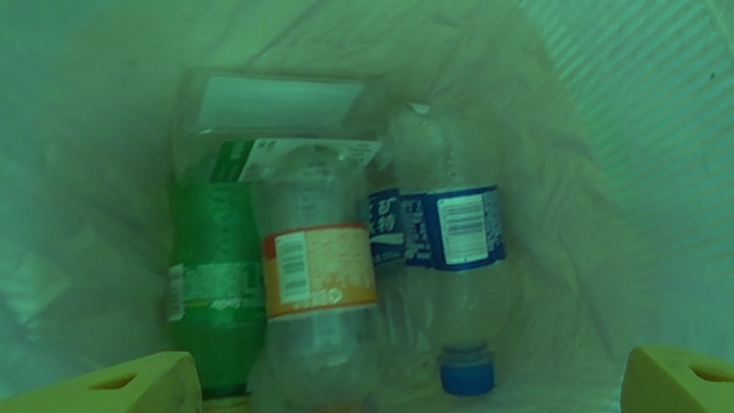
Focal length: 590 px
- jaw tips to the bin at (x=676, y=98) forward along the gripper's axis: 14 cm.
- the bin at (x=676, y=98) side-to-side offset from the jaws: Right: 10 cm.
